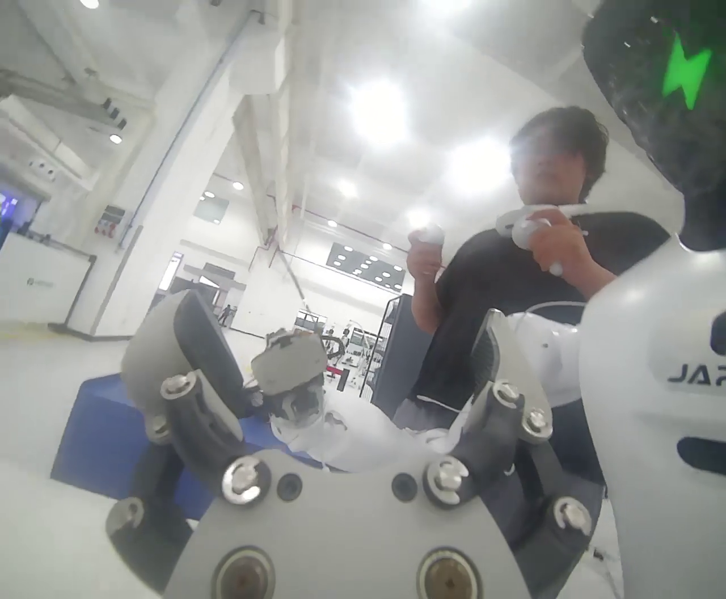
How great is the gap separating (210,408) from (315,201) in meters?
8.044

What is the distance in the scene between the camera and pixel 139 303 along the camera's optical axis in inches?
155.63

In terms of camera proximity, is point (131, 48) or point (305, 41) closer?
point (131, 48)

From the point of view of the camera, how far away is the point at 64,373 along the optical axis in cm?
227.5

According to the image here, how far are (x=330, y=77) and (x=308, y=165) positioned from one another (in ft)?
6.877

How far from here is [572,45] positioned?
3.225 m

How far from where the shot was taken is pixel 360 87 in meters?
4.772

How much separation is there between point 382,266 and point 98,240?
6.054m

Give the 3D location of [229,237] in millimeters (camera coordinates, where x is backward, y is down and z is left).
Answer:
(-7357, -1679, 3345)

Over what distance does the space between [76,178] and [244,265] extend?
3.919m

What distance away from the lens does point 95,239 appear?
334.6 centimetres

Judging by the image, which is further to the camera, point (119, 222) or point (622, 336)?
point (119, 222)

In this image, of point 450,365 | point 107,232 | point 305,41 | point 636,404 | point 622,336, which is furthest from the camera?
point 305,41

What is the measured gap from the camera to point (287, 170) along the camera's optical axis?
6916 millimetres

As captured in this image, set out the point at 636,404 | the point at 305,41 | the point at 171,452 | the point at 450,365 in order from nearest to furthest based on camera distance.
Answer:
the point at 171,452 < the point at 636,404 < the point at 450,365 < the point at 305,41

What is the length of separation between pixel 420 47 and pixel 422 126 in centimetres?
116.8

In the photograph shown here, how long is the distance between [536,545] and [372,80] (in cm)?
599.1

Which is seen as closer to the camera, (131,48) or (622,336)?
(622,336)

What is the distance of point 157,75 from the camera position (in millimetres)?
3905

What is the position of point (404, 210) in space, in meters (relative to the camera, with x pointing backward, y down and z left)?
(-6.498, -2.124, -1.236)

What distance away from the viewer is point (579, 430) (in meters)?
0.456

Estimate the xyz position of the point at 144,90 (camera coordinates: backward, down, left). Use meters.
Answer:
(-3.968, -3.277, 3.270)

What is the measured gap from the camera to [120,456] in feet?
1.727
